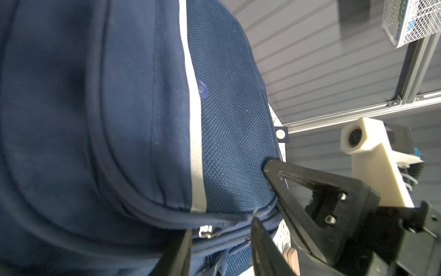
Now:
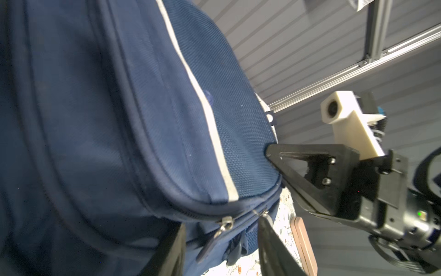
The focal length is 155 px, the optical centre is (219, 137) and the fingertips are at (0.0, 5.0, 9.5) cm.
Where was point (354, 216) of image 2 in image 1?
[358, 275]
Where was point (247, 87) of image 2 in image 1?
[258, 94]
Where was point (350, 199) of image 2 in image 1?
[357, 251]
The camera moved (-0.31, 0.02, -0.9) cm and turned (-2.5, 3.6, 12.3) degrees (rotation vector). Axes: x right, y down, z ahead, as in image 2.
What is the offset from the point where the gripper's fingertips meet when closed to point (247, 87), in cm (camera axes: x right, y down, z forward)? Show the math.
Same point in image 1: (258, 94)
Lens distortion: small
Corrected for the turn = (258, 94) rotated by (2.5, -3.6, -12.3) degrees = (238, 81)
Shift in x = 238 − 247 = -9 px, too small to triangulate
Estimated depth ≈ 18.2 cm
Right of the camera ≈ 3.2 cm
Down from the camera ≈ -5.5 cm
From the fingertips = (right, down, depth) − fingertips = (3.2, -5.5, 18.2) − (0.0, 5.0, 9.5) = (3.2, -10.5, 8.7) cm
Would closing now pinch that exact spot? no
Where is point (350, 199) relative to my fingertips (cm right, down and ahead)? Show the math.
Same point in image 1: (357, 251)
Lens distortion: small
Corrected for the turn = (357, 251) rotated by (2.5, -3.6, -12.3) degrees = (356, 207)
Shift in y = 207 − 199 = 8 px, too small to triangulate
Estimated depth ≈ 12.9 cm
Right of the camera ≈ 10.9 cm
Down from the camera ≈ 4.9 cm
From the fingertips = (right, down, depth) − fingertips = (10.9, 4.9, 12.9) − (0.0, 5.0, 9.5) = (10.9, -0.1, 3.4) cm
Would closing now pinch that exact spot? no
